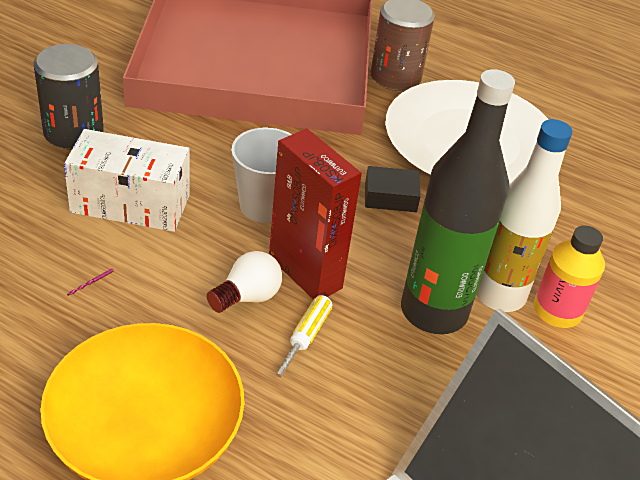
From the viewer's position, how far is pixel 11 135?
3.790ft

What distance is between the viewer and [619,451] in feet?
2.354

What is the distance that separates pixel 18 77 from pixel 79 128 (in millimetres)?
184

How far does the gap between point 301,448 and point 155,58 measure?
657mm

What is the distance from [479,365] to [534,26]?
0.836 meters

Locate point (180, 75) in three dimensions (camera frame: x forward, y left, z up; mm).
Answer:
(1276, 192, 227)

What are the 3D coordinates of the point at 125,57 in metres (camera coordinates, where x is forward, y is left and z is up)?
(1.299, 0.273, 0.256)

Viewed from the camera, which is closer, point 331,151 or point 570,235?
point 331,151

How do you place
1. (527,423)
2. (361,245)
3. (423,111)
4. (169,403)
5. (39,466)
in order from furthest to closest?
1. (423,111)
2. (361,245)
3. (169,403)
4. (39,466)
5. (527,423)

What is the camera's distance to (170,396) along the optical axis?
89.4 cm

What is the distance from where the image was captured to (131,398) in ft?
2.914

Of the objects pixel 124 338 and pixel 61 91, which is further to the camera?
pixel 61 91

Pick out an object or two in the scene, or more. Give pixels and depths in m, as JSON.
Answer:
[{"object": "bottle", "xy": [460, 216], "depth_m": 0.871}]

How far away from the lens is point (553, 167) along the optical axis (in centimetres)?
89.6

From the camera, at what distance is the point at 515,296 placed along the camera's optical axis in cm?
100.4

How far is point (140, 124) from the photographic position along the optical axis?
119.5 centimetres

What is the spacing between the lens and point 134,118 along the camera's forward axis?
3.947ft

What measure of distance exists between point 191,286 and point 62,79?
292 mm
